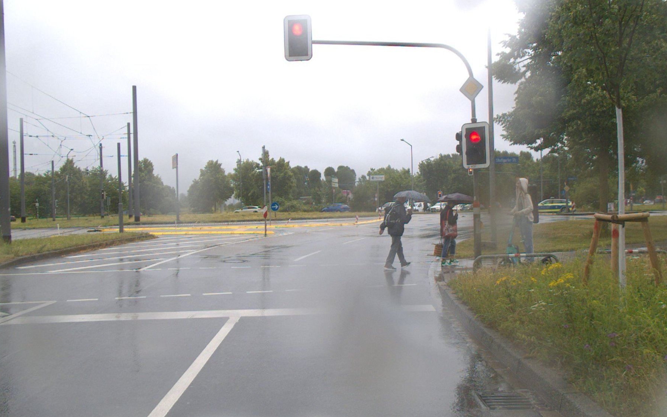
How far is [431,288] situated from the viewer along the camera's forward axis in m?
14.9

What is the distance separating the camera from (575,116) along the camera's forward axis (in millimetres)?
19896

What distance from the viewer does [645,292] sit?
5.28 m

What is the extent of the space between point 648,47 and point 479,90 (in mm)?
7237

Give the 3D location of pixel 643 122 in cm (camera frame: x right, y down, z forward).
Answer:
(1001, -263, 1912)

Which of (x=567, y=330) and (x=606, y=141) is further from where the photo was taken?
(x=606, y=141)

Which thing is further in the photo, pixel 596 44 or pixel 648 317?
pixel 596 44

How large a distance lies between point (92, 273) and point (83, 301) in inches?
158

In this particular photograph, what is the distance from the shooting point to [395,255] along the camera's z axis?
1393 centimetres

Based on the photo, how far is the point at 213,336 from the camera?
692 centimetres

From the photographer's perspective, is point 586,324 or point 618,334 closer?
point 618,334

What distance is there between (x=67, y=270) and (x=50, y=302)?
4.40 m

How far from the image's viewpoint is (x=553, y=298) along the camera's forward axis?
6.28m

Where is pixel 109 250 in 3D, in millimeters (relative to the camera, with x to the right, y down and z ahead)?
(-6915, 1231, 18736)

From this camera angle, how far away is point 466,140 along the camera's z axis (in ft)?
44.8

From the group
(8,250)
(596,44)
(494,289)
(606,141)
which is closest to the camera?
(596,44)

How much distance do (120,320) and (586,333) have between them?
18.8ft

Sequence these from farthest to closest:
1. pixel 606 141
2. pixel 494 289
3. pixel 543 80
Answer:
1. pixel 606 141
2. pixel 543 80
3. pixel 494 289

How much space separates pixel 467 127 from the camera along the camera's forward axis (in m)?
13.6

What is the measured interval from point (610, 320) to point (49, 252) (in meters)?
15.1

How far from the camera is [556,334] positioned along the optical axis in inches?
198

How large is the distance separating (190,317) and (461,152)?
805 centimetres

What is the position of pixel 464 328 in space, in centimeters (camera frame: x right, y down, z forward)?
(165, 143, 749)
